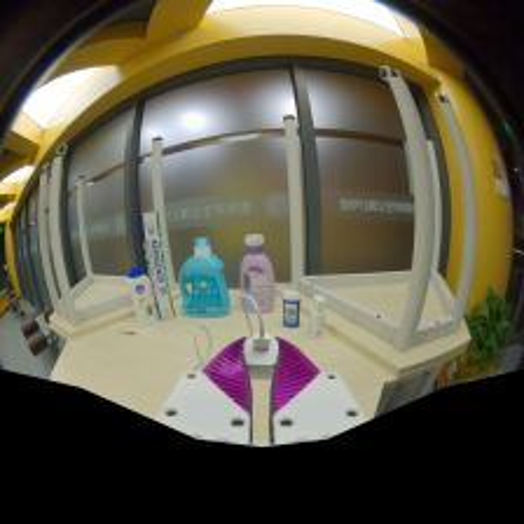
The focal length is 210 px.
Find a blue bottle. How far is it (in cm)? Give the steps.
Location: (209, 298)
Edge pixels: (195, 238), (208, 317)
Size in pixels = sqrt((208 - 195)^2 + (317 - 238)^2) = 80 px
True size ≈ 28.0 cm
Depth = focal length * true size / size in pixels = 210 * 28.0 / 80 = 73.5 cm
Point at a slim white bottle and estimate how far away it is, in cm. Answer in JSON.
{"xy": [141, 288], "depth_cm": 60.8}
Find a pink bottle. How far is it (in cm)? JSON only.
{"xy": [258, 277], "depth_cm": 68.9}
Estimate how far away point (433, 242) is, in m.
0.32
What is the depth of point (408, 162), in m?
0.80
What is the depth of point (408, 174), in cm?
82.1
